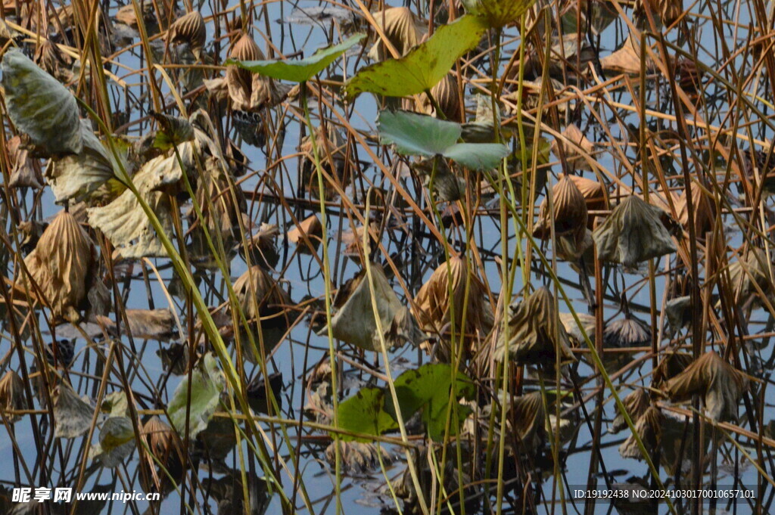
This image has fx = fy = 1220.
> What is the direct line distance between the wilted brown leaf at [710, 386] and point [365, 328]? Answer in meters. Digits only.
0.72
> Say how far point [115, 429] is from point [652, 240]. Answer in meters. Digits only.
1.15
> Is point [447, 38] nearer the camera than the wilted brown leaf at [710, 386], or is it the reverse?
point [447, 38]
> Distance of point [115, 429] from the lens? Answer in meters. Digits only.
2.44
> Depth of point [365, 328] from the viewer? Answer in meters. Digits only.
2.37
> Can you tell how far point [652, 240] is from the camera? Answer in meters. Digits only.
2.49
